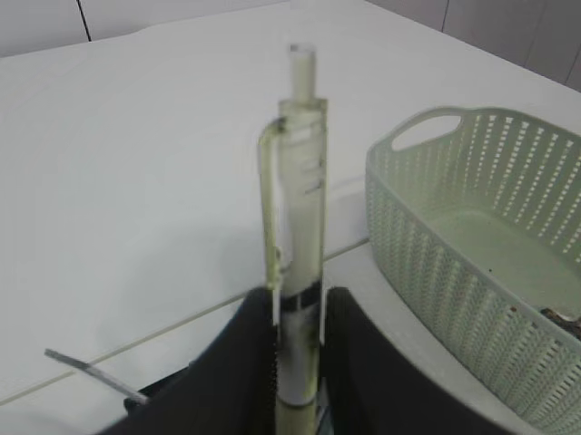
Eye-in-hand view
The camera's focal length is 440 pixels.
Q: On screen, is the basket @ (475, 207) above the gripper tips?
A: yes
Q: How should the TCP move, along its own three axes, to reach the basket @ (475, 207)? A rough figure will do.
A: 6 in to the right, then 3 in down, then 10 in forward
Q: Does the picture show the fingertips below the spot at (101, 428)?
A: no
